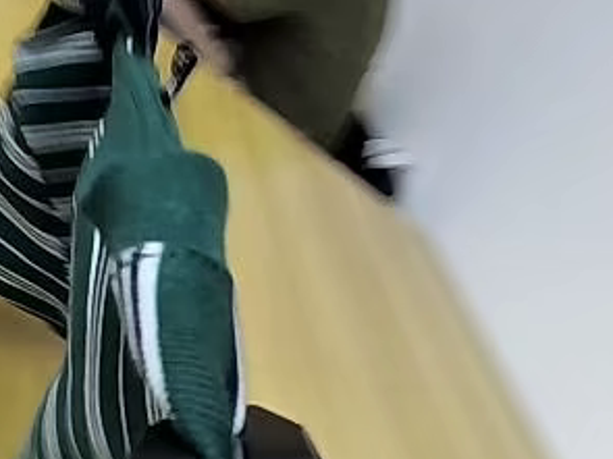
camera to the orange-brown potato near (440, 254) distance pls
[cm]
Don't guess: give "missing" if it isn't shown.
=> missing
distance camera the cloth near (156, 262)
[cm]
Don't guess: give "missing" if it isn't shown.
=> About 8.8 centimetres.
